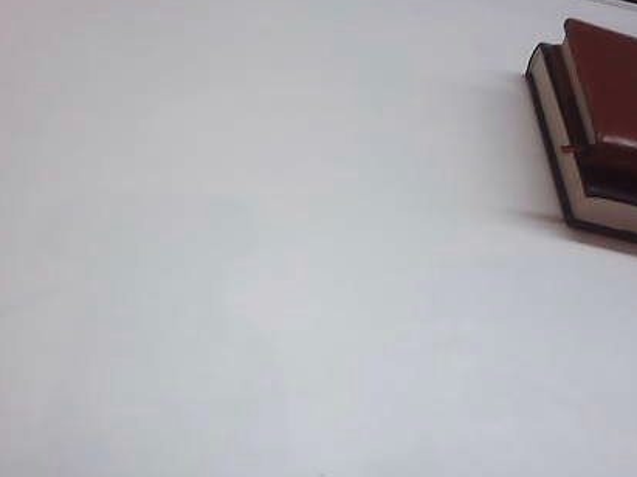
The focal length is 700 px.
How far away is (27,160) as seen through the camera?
31.4cm

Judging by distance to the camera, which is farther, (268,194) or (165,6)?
(165,6)

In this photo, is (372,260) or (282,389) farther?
(372,260)

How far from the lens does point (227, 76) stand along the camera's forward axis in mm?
410

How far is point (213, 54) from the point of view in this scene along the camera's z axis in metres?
0.426

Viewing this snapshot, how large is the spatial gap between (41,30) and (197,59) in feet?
0.289

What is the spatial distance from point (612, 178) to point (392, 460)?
0.213 meters

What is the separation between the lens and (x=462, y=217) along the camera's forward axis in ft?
1.168

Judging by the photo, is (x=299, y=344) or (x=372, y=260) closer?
(x=299, y=344)

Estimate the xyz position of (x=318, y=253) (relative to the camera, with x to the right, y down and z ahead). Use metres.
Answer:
(0.000, 0.007, 0.311)

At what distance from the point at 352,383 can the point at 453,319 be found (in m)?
0.062

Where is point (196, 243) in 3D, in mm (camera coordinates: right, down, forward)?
(-52, 2, 298)

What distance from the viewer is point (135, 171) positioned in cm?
32.6

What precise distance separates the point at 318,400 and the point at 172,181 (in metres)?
0.133

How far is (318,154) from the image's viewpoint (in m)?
0.371

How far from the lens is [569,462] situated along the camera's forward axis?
0.830 feet

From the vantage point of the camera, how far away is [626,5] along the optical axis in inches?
26.45

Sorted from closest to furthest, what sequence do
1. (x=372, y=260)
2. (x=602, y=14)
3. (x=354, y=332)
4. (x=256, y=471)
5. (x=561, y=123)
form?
(x=256, y=471) → (x=354, y=332) → (x=372, y=260) → (x=561, y=123) → (x=602, y=14)

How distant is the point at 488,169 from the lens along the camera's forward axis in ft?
1.304

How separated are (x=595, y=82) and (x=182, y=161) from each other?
23.6 centimetres

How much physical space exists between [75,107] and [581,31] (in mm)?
311

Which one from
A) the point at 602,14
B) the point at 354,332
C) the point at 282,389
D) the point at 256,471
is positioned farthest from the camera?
the point at 602,14

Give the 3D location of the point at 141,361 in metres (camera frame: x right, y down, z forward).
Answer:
(-0.062, 0.044, 0.244)
